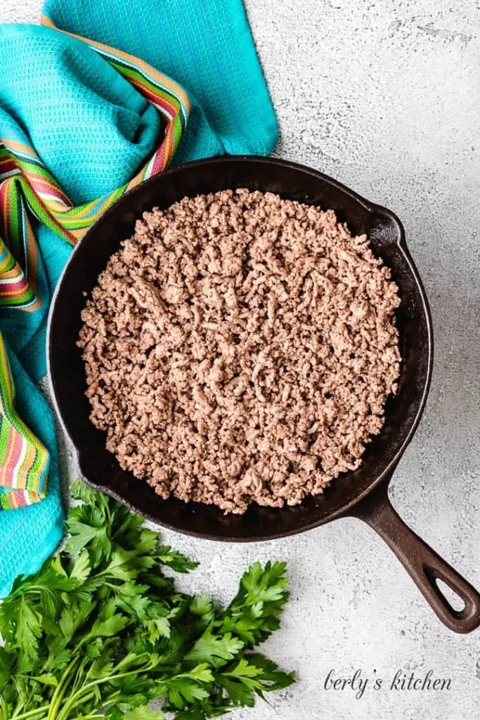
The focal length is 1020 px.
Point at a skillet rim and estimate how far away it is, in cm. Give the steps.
Location: (423, 307)
Edge pixels: (224, 541), (288, 160)
Size in the image = √((288 - 224)² + (541 - 160)²) = 386 px
Physical size ≈ 29.8 cm
Distance from the camera = focal length × physical size / size in the image = 1020 × 29.8 / 386 = 78.7 cm
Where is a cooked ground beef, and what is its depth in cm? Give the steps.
Location: (240, 351)
Edge pixels: (121, 463), (363, 235)
Size in the image = √((363 - 121)² + (463 - 235)²) = 332 px
Physical size ≈ 26.6 cm
Distance from the camera = focal length × physical size / size in the image = 1020 × 26.6 / 332 = 81.7 cm
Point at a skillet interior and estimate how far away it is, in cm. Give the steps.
Location: (97, 261)
Edge pixels: (65, 428), (411, 261)
Size in the image = √((411 - 65)² + (428 - 261)²) = 384 px
Physical size ≈ 30.6 cm
Distance from the camera = focal length × physical size / size in the image = 1020 × 30.6 / 384 = 81.3 cm
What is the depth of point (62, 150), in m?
0.85
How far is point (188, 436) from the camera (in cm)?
81.7
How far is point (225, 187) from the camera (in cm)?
83.3
